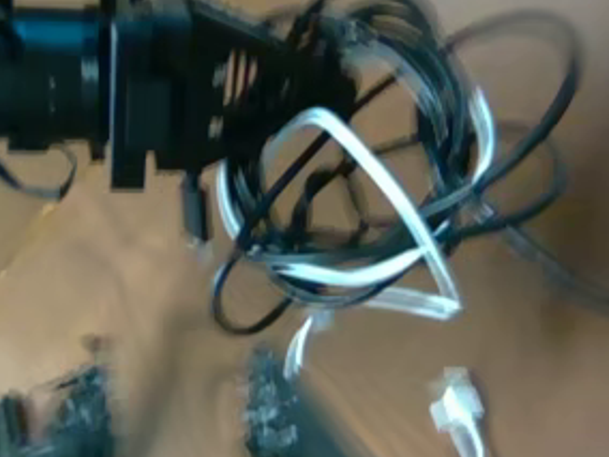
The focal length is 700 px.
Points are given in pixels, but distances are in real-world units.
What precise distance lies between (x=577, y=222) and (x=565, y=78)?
0.111m

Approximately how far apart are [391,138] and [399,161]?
0.099ft

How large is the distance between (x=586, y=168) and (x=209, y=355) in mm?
281

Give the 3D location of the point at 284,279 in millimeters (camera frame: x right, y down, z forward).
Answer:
(-10, 22, 305)

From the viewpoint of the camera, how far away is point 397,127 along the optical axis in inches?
21.24

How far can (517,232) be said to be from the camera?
406mm

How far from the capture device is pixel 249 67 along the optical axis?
0.272 meters

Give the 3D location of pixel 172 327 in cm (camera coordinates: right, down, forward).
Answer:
(-11.0, 8.2, 58.1)

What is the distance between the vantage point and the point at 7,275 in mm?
960

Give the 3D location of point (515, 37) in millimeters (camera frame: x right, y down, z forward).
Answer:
(144, -134, 514)

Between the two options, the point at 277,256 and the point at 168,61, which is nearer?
the point at 168,61

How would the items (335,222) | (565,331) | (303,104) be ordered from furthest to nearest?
(335,222)
(565,331)
(303,104)

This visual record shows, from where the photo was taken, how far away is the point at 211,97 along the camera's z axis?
0.267 m

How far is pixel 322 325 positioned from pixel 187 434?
12.3 centimetres

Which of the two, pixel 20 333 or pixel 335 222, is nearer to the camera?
pixel 335 222

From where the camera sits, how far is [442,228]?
274 millimetres

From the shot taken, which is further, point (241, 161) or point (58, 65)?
point (241, 161)

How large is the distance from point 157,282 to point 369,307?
26.3cm

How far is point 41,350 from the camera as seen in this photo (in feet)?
2.400

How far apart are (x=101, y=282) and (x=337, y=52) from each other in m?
0.512

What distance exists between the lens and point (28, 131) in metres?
0.253

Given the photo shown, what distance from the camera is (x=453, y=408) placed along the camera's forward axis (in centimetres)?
36.9

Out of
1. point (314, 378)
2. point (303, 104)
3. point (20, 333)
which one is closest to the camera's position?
point (303, 104)
